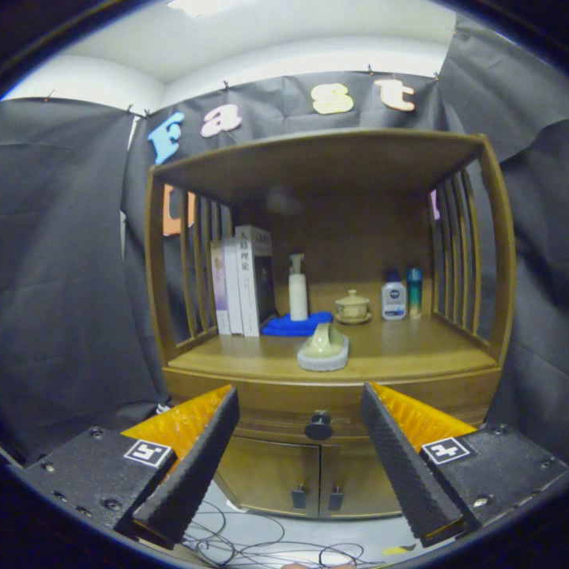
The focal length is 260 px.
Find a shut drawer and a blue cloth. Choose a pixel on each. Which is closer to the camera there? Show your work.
Shut drawer: pixel (293, 423), depth ≈ 32.3 cm
Blue cloth: pixel (292, 327), depth ≈ 54.8 cm
Depths: 32.3 < 54.8
Closer: shut drawer
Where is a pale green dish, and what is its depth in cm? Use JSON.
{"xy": [353, 309], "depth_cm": 58.1}
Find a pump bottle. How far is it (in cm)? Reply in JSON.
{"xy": [298, 288], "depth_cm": 63.0}
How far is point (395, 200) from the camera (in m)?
0.60
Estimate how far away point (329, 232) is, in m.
0.65
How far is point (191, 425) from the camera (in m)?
0.09
